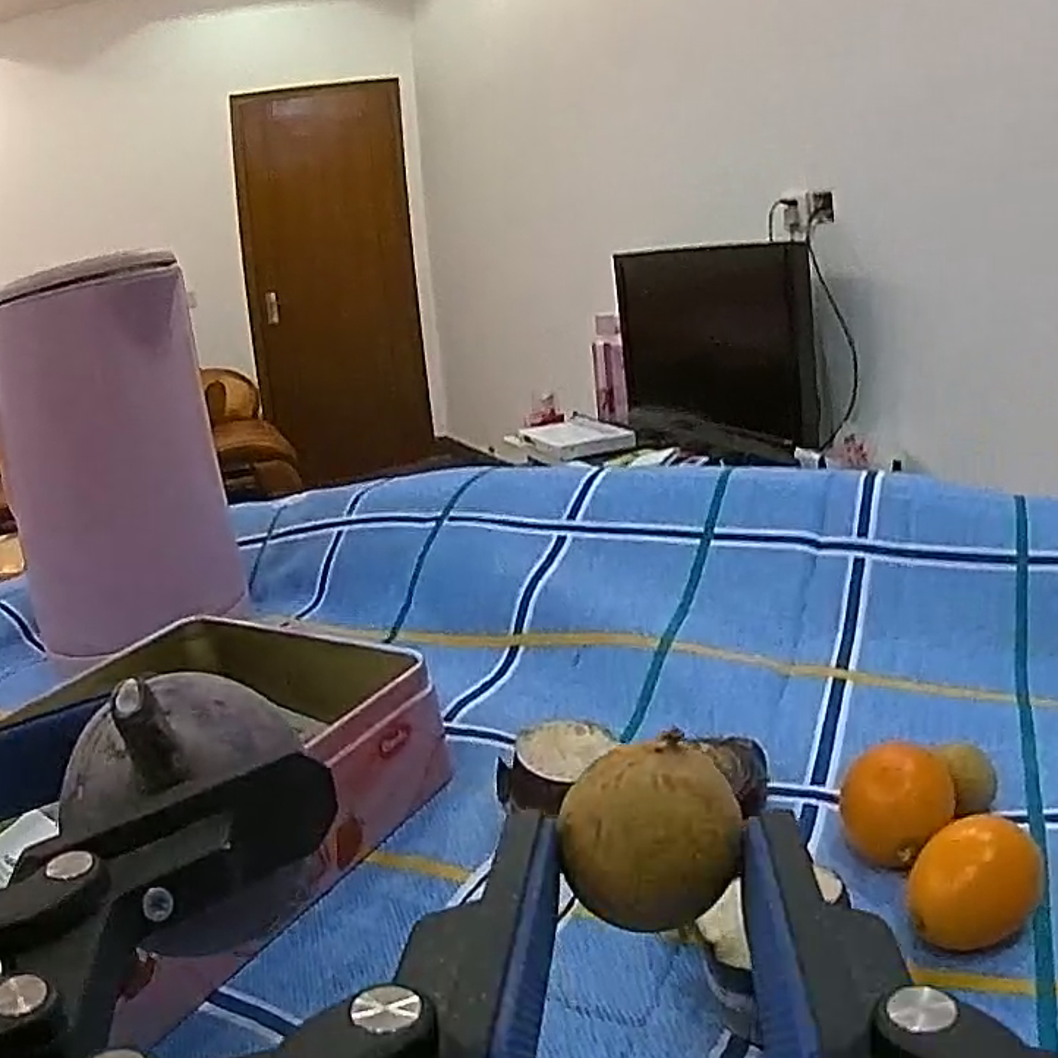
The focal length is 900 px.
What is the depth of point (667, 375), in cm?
224.8
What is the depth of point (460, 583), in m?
0.46
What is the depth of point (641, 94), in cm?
227.3
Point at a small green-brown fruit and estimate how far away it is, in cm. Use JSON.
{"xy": [963, 775], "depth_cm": 27.7}
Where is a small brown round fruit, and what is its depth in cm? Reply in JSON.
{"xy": [652, 827], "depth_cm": 11.7}
